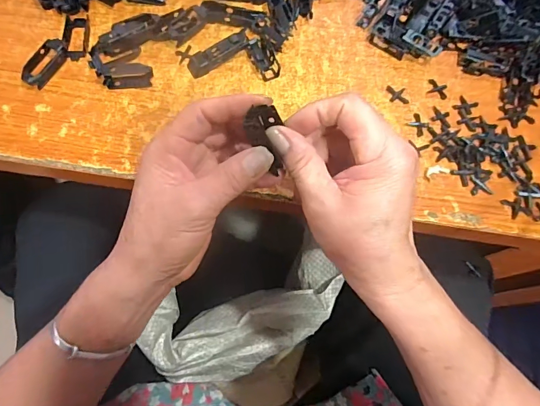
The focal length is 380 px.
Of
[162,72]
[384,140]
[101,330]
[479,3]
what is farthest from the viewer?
[479,3]

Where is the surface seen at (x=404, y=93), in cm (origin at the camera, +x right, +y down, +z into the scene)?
(12.6, -10.7, 37.4)

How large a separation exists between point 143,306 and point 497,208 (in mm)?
297

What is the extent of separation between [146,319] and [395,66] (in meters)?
0.326

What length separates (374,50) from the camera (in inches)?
15.39

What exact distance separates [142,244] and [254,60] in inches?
8.79

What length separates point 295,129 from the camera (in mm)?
244

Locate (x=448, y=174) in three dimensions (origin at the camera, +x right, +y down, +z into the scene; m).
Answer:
(0.153, -0.027, 0.352)

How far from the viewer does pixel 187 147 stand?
247 millimetres

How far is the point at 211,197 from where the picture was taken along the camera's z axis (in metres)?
0.235

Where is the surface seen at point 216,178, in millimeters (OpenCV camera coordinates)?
(-34, -16, 236)

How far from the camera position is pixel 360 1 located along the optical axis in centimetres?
41.2

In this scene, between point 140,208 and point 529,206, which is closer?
point 140,208

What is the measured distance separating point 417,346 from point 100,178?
261mm

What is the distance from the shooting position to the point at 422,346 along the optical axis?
0.251 metres

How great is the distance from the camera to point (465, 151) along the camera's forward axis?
0.356 m

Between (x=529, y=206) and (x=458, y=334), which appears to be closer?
(x=458, y=334)

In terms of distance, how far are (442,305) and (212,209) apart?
15.0 cm

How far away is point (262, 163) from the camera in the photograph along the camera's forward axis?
23.9 centimetres

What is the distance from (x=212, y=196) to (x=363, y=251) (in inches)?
3.71

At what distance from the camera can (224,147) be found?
0.914 ft

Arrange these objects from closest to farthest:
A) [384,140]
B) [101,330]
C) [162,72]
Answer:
1. [384,140]
2. [101,330]
3. [162,72]
